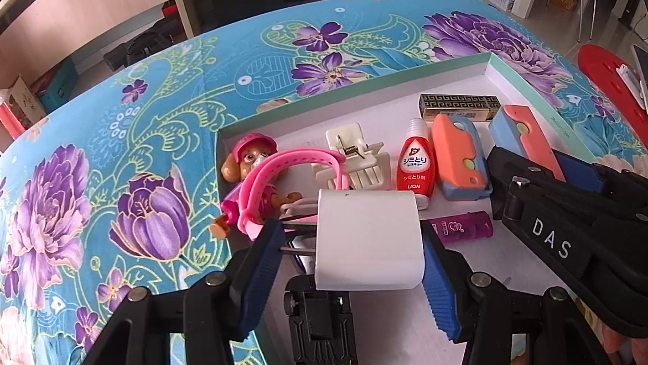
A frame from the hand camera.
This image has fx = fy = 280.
Q1. Is the white tray nearer the camera than the white plug adapter, or is it the reverse? Use a full sentence.
A1. Out of the white tray and the white plug adapter, closest to the camera is the white plug adapter.

Q2. Looking at the white plug adapter, how wide is it? I need it in metres. Tell me briefly.
A2. The white plug adapter has a width of 0.041m.

Q3. From the camera, how far is the gold patterned box? I need it in metres. Use a full sentence.
A3. The gold patterned box lies at roughly 0.237m from the camera.

Q4. Camera distance of the cream hair clip? I need it in metres. Use a full sentence.
A4. The z-distance from the camera to the cream hair clip is 0.170m.

